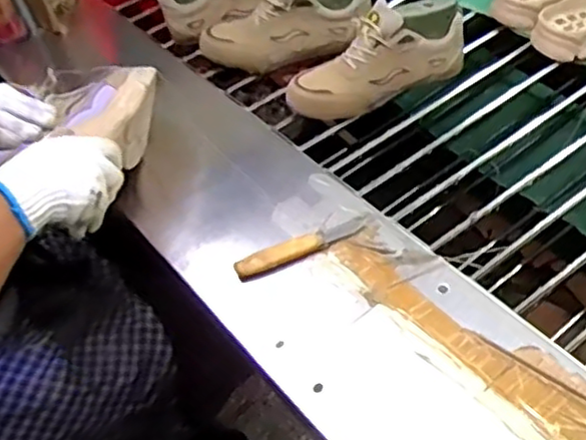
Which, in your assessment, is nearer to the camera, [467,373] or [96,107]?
[467,373]

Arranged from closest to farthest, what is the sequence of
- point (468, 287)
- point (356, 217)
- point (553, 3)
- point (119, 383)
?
point (468, 287), point (356, 217), point (119, 383), point (553, 3)

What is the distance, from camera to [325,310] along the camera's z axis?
761 millimetres

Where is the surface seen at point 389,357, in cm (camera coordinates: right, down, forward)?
(10.1, 14.3, 69.4)

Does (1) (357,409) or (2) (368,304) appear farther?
(2) (368,304)

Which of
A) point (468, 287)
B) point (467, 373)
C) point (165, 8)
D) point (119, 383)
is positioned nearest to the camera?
point (467, 373)

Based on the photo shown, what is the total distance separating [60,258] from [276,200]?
1.204 feet

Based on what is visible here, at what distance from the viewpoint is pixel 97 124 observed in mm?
848

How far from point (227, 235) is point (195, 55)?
453 mm

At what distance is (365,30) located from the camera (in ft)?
3.250

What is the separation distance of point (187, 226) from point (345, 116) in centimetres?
29.4

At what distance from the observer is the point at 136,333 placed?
95.3cm

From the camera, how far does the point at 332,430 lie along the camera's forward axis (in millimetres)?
653

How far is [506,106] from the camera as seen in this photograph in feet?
3.531

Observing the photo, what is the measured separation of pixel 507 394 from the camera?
637mm

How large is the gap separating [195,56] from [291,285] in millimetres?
579

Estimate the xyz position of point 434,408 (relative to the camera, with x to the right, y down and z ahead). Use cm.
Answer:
(13.8, 18.4, 64.0)

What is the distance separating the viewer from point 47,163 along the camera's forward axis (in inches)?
29.18

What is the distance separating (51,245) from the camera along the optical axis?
1067 millimetres

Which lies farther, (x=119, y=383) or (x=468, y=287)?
(x=119, y=383)

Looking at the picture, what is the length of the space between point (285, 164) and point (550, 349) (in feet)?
1.452

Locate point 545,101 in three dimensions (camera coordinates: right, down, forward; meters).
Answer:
(0.408, -0.191, 1.068)

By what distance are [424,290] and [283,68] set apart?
21.65 inches
